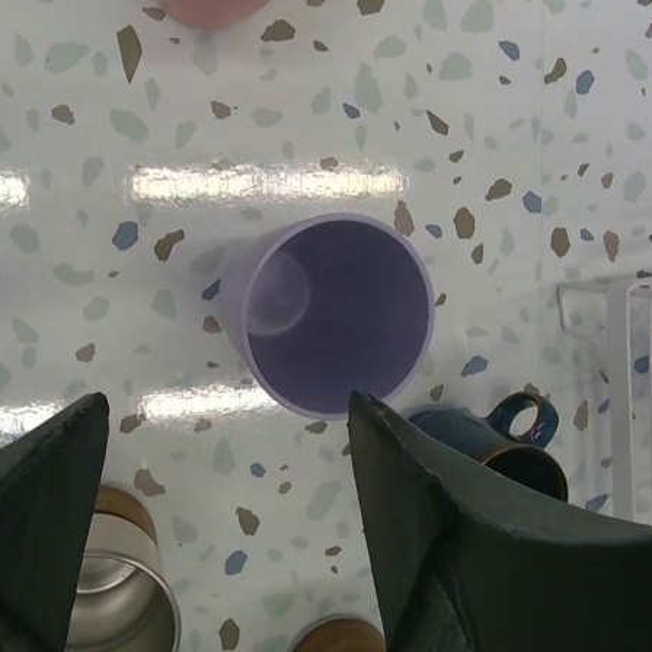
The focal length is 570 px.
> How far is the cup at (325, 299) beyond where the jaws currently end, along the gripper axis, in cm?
12.6 cm
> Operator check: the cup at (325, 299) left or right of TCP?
right
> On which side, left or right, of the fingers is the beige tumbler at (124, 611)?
left
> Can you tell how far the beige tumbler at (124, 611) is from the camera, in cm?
28.5 cm
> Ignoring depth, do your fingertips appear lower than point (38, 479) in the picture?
no
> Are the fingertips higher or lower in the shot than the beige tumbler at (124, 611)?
higher
